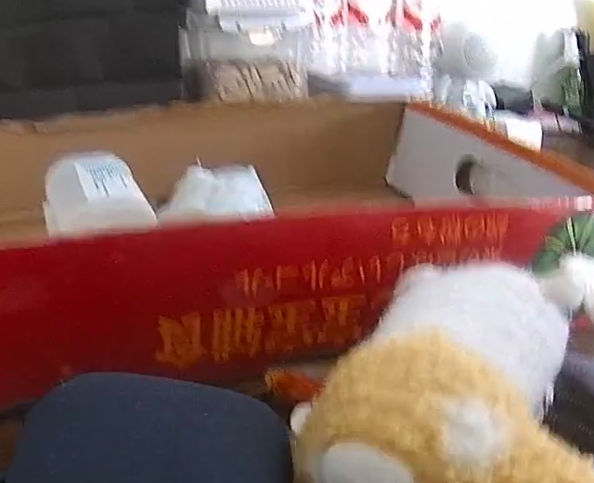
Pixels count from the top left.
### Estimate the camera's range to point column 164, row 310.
About 0.244 m.

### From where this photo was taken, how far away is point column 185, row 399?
About 0.149 m.

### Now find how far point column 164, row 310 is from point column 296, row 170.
About 0.267 m.

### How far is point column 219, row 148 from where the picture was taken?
About 0.469 m.

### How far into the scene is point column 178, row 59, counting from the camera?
About 0.609 m.

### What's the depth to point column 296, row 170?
About 0.496 m.

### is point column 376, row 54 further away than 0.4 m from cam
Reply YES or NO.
YES.

